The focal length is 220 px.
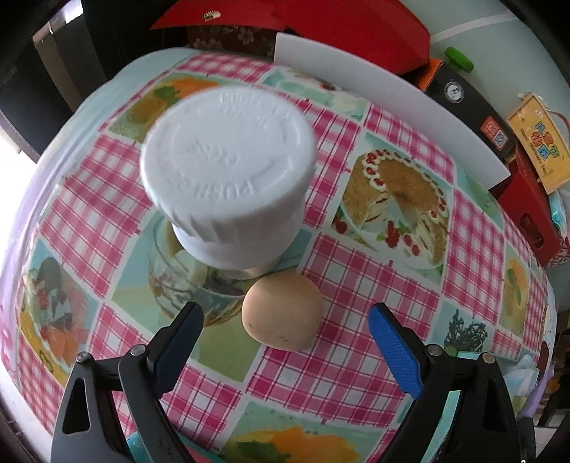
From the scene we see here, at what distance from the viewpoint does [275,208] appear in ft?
0.159

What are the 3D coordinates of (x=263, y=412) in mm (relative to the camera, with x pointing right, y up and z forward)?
(-14, -112, 114)

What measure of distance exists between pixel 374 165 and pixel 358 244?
3.10 inches

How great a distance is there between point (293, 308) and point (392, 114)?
23.7cm

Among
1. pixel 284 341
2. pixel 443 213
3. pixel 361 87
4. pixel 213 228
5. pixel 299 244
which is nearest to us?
pixel 213 228

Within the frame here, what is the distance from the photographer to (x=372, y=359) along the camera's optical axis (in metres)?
0.132

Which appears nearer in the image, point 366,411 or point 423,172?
point 366,411

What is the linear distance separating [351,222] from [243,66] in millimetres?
225

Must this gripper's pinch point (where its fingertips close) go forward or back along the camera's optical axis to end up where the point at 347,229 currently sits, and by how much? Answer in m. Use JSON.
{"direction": "forward", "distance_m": 0.026}

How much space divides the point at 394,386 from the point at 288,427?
85 mm

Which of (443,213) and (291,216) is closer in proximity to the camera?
(291,216)

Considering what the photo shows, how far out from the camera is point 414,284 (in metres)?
0.151

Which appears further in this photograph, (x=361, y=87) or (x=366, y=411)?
(x=361, y=87)

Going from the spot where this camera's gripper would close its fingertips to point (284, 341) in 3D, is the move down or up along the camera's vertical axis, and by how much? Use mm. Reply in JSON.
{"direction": "down", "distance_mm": 22}

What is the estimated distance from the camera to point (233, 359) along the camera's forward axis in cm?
12.4

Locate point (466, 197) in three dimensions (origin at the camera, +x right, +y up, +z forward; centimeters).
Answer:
(21.0, 5.5, 18.3)

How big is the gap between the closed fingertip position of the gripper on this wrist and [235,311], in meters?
0.032

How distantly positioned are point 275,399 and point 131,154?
229mm

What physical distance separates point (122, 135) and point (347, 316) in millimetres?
260

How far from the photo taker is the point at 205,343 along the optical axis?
0.409ft

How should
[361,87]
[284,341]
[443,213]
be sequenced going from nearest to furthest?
1. [284,341]
2. [443,213]
3. [361,87]

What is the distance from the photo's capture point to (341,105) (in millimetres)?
190

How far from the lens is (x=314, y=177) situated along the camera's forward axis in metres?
0.166

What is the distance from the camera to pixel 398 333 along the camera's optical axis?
3.18 inches

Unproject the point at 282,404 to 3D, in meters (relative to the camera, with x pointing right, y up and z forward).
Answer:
(-0.001, -0.106, 0.118)

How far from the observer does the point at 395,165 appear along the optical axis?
17.7 centimetres

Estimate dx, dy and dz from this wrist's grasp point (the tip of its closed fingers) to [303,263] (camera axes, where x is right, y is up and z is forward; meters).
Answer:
(0.013, 0.022, 0.017)
